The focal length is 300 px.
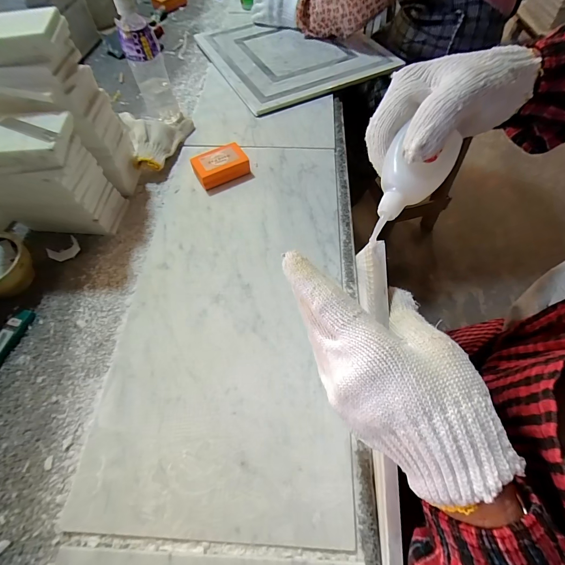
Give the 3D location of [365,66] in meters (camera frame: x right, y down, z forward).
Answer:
(0.196, -0.509, 0.714)

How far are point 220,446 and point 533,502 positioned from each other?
0.286 m

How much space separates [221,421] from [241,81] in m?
0.720

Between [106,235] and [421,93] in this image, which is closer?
[421,93]

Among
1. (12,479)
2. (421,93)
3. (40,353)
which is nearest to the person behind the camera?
(421,93)

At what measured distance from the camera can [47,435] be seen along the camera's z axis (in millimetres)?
361

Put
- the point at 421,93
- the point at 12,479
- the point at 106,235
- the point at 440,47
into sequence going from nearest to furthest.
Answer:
1. the point at 421,93
2. the point at 12,479
3. the point at 106,235
4. the point at 440,47

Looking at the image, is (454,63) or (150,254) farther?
(150,254)

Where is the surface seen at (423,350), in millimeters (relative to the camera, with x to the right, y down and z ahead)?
(81, 39, 173)

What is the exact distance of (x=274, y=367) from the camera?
388 millimetres

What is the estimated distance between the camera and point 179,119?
681 millimetres

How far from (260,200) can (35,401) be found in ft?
1.402

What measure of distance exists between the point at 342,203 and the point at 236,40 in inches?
24.46

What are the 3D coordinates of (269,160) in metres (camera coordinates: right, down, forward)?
(-0.025, -0.236, 0.585)

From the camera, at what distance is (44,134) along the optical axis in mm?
379

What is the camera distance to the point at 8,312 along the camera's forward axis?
17.48 inches

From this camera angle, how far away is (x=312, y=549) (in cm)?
30.3

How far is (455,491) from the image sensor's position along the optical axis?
14.9 centimetres

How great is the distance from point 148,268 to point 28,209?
20.1 cm

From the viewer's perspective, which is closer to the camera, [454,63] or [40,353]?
[454,63]

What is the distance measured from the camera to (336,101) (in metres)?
0.681

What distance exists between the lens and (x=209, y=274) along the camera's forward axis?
1.510ft

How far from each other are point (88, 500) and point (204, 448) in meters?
0.127
